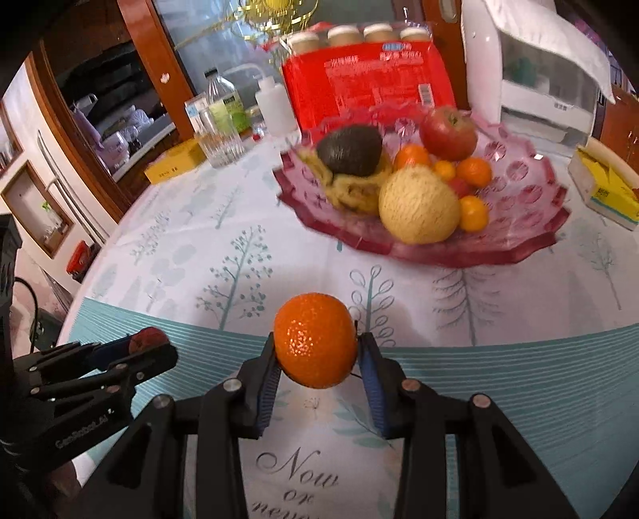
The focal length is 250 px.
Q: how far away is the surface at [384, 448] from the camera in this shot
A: Roughly 12.2 centimetres
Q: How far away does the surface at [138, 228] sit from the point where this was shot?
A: Roughly 37.6 centimetres
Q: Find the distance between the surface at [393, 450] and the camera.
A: Roughly 12.0 centimetres
